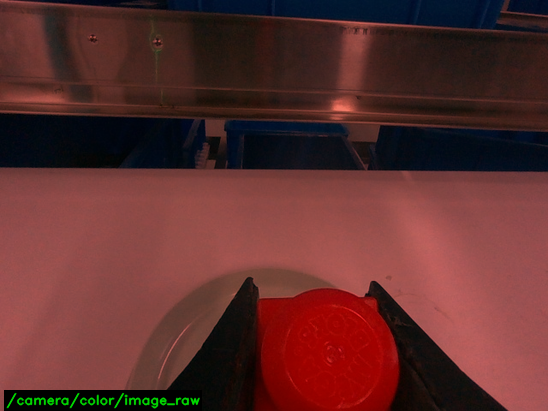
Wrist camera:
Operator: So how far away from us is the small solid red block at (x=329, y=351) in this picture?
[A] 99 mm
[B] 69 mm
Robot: [B] 69 mm
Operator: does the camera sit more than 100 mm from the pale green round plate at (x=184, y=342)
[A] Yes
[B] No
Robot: [A] Yes
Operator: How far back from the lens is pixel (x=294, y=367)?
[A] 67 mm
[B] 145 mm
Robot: [A] 67 mm
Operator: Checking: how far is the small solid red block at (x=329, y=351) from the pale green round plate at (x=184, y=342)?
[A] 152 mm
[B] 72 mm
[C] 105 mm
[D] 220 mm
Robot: [D] 220 mm
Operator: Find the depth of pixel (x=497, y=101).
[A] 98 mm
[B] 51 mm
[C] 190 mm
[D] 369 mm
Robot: [D] 369 mm
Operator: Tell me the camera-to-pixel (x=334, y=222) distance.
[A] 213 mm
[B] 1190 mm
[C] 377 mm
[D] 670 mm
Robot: [C] 377 mm
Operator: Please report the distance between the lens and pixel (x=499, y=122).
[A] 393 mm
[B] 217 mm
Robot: [A] 393 mm
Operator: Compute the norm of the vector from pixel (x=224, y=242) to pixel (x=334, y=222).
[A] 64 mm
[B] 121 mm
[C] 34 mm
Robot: [B] 121 mm
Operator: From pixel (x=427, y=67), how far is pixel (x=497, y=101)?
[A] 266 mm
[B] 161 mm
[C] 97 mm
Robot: [C] 97 mm
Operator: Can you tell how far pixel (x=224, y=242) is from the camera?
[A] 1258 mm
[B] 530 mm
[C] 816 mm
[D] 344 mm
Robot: [D] 344 mm
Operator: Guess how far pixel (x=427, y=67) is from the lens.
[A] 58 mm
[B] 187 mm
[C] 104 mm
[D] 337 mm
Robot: [D] 337 mm
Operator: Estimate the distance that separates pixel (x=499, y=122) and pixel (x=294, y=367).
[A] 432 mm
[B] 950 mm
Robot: [A] 432 mm
